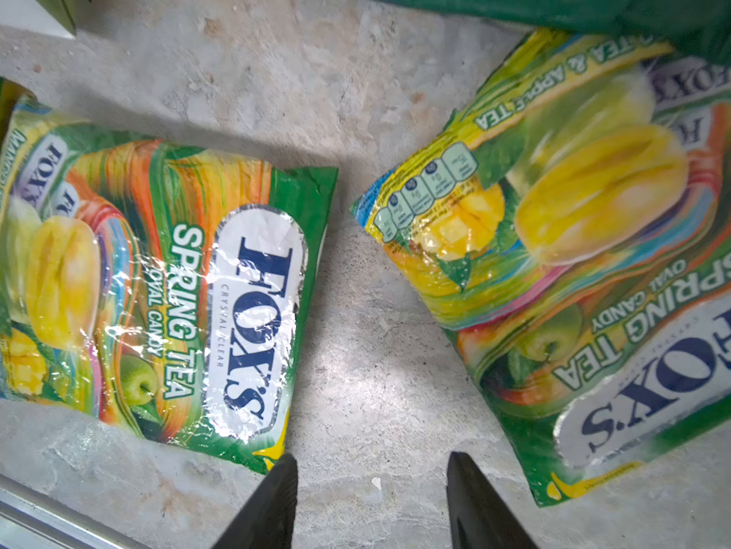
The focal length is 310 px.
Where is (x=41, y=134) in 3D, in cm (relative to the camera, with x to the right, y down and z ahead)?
(-12.1, -4.9, 12.1)

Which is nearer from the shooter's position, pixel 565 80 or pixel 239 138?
pixel 565 80

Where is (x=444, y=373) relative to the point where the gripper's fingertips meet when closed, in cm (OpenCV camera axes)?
(3.7, -1.2, 5.2)

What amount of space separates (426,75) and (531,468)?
0.158m

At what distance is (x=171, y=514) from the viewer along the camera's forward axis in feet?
0.561

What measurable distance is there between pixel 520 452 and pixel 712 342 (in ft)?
0.256

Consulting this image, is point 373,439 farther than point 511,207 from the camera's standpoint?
Yes

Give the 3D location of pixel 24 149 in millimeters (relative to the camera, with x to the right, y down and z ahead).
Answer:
(-127, -44, 120)

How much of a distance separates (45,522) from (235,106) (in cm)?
25.4

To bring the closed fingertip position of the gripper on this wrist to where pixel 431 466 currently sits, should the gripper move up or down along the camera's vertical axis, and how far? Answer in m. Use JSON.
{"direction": "down", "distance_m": 0.034}

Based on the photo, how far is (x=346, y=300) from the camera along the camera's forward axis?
0.146m

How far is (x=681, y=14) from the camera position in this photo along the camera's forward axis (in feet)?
0.281

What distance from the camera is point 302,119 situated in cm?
13.9

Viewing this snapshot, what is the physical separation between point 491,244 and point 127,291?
13.7cm

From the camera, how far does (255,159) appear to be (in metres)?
0.121

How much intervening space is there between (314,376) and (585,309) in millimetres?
118

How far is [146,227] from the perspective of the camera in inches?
4.64

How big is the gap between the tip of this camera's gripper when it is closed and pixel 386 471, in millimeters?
73

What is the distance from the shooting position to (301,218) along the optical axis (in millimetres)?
119

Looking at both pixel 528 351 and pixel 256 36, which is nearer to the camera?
pixel 528 351

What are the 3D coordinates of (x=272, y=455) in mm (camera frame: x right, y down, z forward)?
(-44, 80, 142)

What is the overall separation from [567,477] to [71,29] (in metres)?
0.279

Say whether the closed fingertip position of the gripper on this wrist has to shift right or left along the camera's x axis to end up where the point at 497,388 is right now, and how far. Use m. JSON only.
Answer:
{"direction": "right", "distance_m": 0.050}

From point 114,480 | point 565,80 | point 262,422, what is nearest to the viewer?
point 565,80

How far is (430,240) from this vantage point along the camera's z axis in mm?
109

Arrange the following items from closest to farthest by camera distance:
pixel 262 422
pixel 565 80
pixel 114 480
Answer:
pixel 565 80
pixel 262 422
pixel 114 480

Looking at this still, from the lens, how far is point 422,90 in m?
0.132
